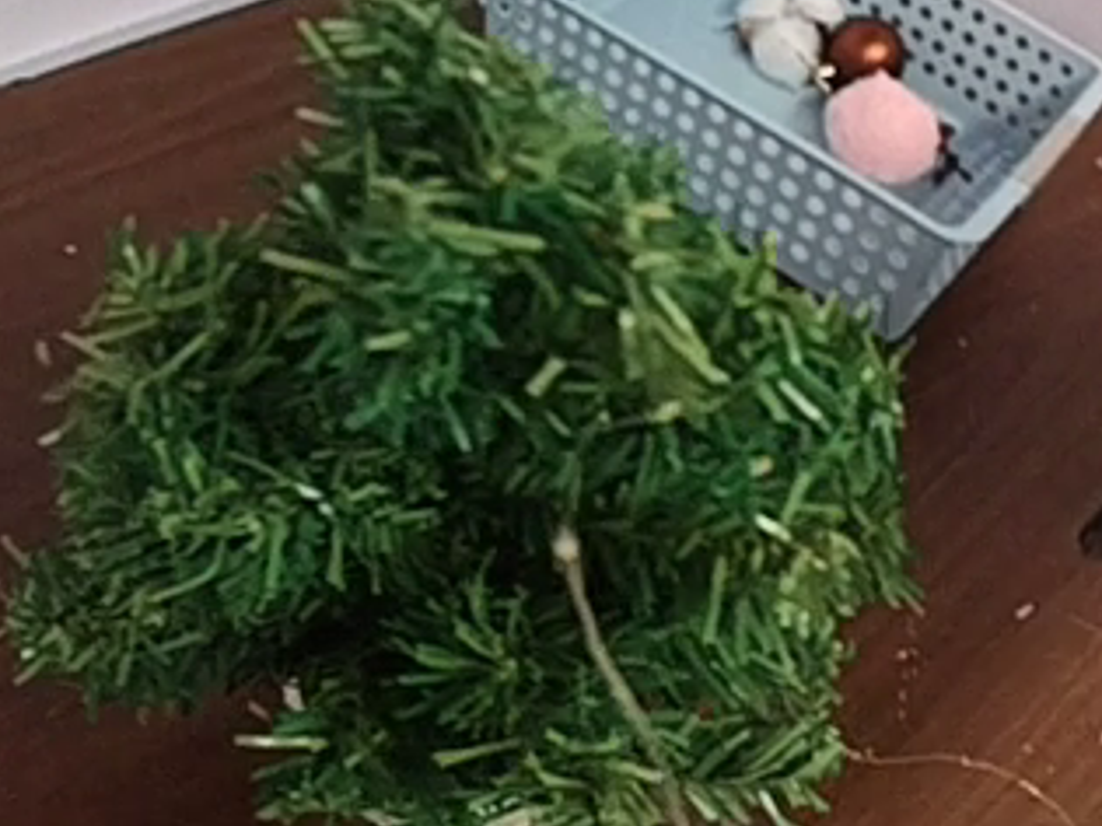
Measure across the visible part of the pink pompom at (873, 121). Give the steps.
True span ≈ 6.2 cm
Edge pixels: (844, 92), (926, 174)
Span in the image = √((926 - 844)² + (174 - 92)²) = 116 px
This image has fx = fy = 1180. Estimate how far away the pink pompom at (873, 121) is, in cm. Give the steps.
Depth = focal length × true span / span in the image = 1180 × 6.2 / 116 = 63.1 cm
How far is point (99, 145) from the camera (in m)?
0.540
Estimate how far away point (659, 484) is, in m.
0.201
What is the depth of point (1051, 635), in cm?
46.1
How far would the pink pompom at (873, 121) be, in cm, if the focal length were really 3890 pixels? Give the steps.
Depth = focal length × true span / span in the image = 3890 × 6.2 / 116 = 207.9 cm
